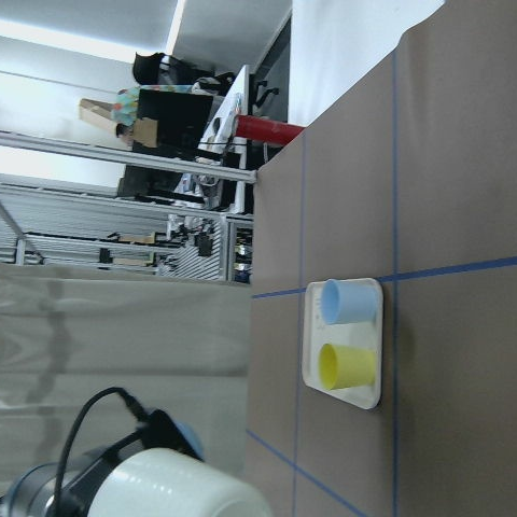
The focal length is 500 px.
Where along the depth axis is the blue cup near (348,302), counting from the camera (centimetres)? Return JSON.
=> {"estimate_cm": 79.8}
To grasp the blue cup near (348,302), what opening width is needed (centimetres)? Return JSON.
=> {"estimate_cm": 6.5}
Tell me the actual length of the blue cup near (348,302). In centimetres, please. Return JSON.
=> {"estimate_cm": 9.6}
